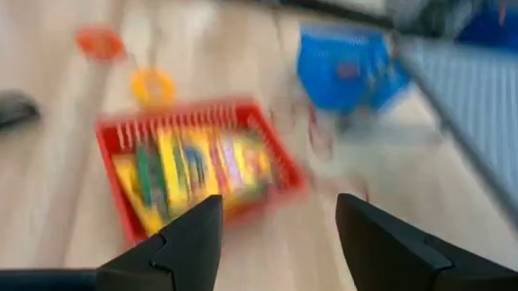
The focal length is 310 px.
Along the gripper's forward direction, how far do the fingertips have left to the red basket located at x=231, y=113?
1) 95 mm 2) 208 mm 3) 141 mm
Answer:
2
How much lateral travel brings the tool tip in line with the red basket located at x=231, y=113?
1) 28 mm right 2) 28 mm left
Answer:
2
